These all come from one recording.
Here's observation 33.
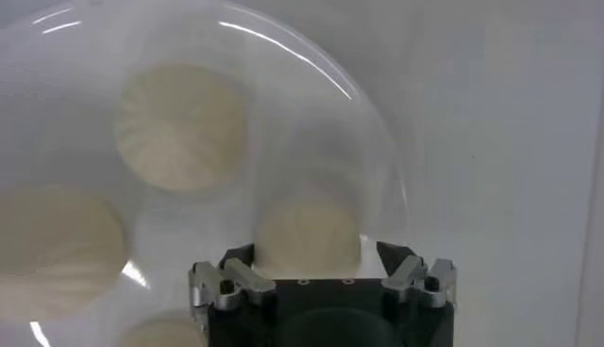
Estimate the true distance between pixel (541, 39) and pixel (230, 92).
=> 0.285m.
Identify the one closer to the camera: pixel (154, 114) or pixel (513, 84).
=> Pixel (154, 114).
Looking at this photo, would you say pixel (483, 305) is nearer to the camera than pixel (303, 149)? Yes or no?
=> No.
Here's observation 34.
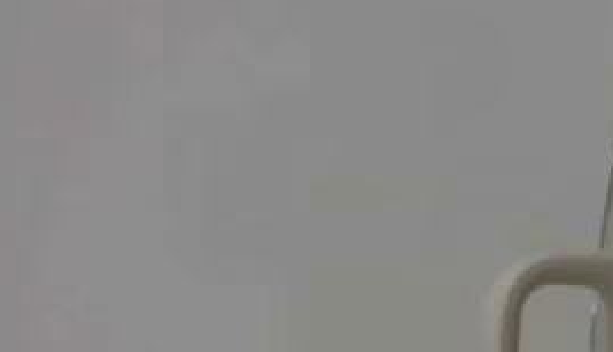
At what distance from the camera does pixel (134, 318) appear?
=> 0.541m.
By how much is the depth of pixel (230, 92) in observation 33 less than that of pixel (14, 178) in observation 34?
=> 0.361m.
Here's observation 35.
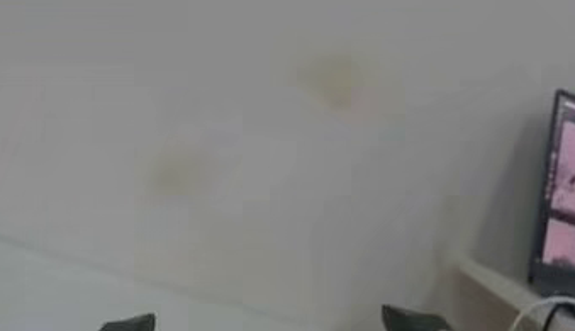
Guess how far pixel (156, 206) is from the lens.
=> 0.702m.
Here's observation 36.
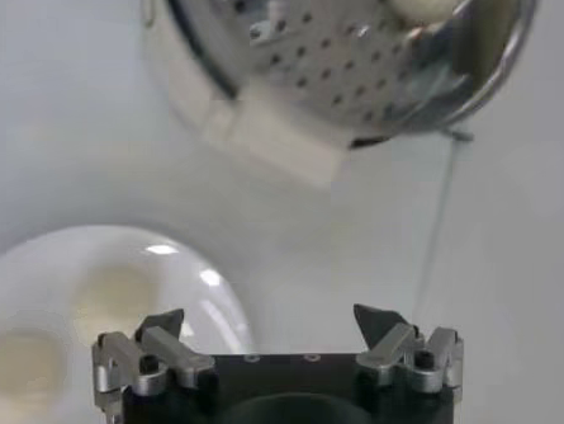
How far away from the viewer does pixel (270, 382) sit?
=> 0.147m.
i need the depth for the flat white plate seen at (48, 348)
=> 0.383m.
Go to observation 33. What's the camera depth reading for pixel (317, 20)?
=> 0.234m.
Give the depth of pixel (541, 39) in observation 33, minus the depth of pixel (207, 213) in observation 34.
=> -0.259m.
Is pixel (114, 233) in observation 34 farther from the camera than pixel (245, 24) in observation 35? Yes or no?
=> No.
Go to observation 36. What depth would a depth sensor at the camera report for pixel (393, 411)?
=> 0.137m.
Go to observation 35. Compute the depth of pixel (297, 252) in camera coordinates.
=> 0.744m.
